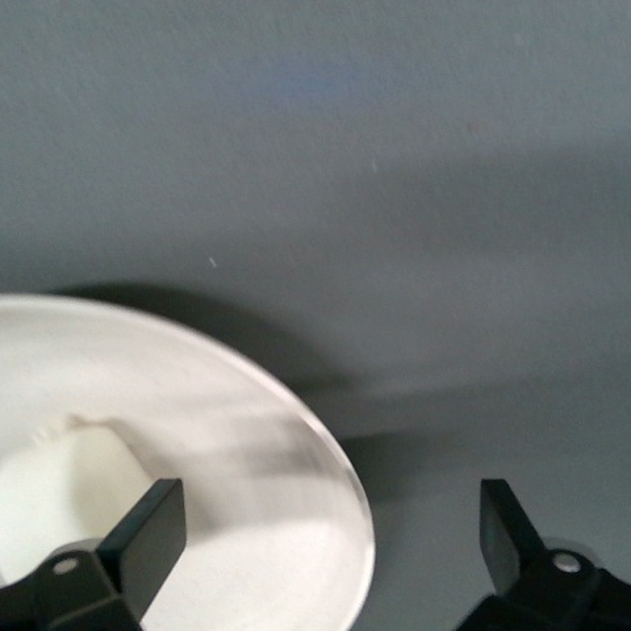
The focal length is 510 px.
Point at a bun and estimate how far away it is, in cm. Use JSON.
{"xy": [58, 494], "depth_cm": 18.0}
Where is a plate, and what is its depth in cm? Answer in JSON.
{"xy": [235, 435], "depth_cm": 18.4}
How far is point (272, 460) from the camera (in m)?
0.19
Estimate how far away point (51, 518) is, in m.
0.18
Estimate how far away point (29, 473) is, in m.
0.18
